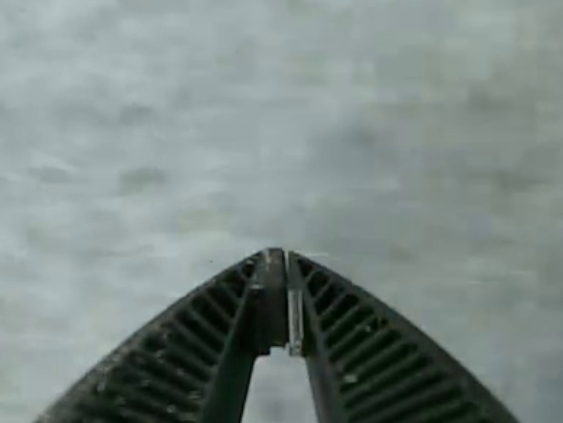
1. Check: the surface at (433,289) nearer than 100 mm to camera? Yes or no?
no
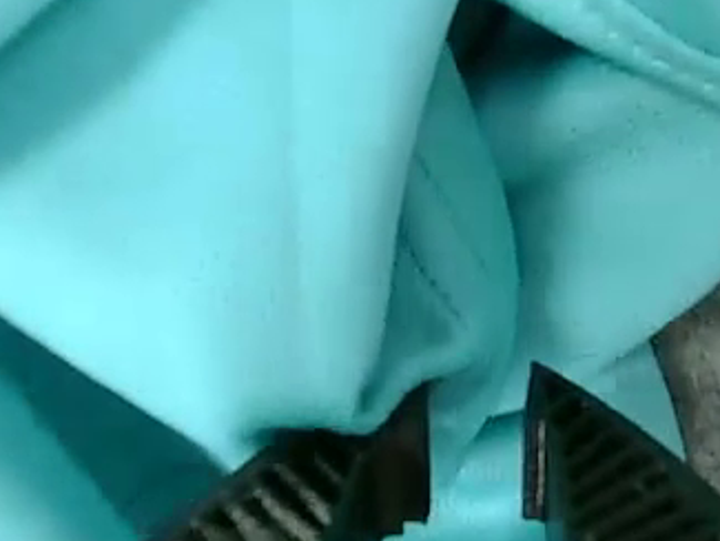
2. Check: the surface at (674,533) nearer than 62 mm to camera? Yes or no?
no
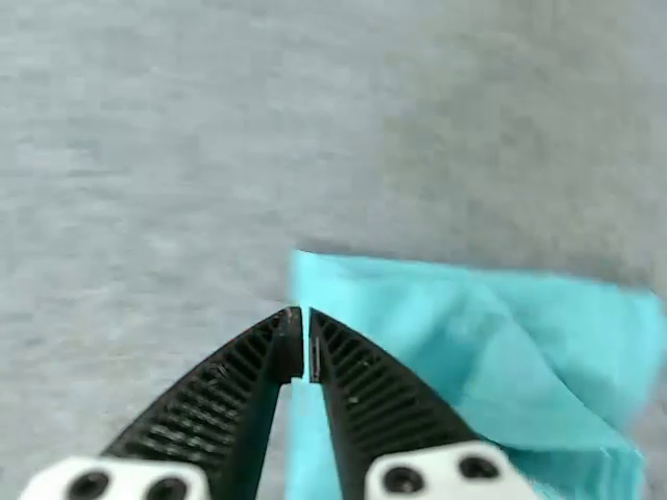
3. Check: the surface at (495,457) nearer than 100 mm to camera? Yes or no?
yes
